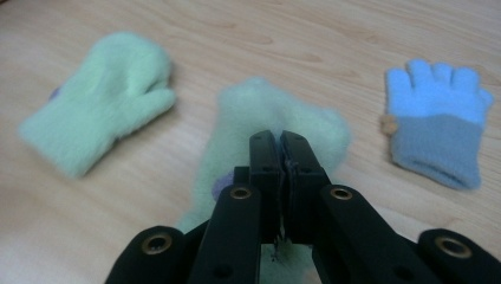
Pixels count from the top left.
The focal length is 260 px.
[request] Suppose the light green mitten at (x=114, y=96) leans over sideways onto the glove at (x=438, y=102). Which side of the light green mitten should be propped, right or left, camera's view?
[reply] Right.
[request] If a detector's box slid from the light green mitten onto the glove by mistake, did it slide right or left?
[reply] Right.
